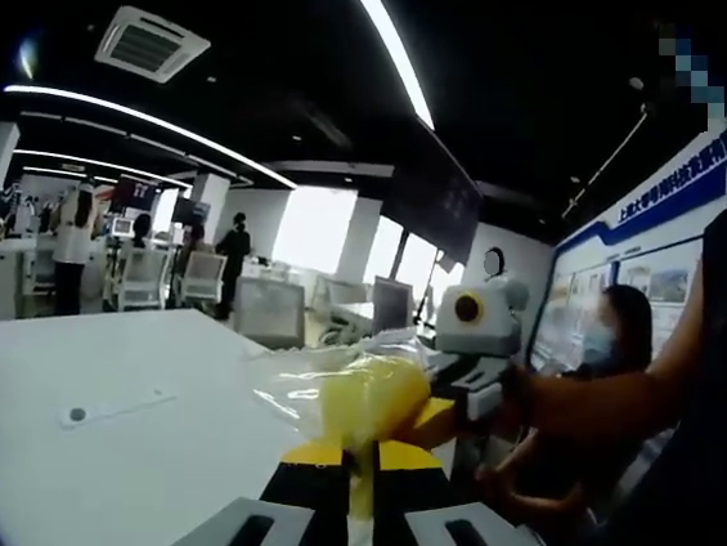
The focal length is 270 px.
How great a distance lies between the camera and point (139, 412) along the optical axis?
0.317 metres

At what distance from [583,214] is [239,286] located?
3350 mm

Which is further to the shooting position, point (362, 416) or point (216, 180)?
point (216, 180)

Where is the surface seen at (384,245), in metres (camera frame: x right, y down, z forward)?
(0.323, -0.437, 4.292)

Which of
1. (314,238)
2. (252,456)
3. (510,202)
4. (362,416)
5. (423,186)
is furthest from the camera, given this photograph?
(314,238)

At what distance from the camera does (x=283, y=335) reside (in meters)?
1.394

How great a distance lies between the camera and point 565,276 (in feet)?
8.576

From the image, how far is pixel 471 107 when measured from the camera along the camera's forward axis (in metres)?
1.913

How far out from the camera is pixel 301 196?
479.1 centimetres

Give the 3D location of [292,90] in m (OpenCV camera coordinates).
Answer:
(-0.702, -1.888, 2.266)

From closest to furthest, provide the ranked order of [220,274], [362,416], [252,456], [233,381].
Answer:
1. [362,416]
2. [252,456]
3. [233,381]
4. [220,274]

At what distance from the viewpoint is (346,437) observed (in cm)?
9.7

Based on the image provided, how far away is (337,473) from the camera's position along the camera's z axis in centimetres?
7.3

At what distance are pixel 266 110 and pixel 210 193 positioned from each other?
9.289 feet

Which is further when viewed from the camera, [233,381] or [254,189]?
[254,189]

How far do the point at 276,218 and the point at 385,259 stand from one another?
7.303ft

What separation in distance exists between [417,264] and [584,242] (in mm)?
2275

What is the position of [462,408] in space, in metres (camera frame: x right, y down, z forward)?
(0.067, 0.089, 0.158)

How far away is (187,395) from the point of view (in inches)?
17.25

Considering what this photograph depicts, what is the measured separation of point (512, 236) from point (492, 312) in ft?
12.889

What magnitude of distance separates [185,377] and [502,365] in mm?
629

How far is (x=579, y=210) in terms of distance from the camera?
241.7cm

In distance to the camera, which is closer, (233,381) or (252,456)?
(252,456)
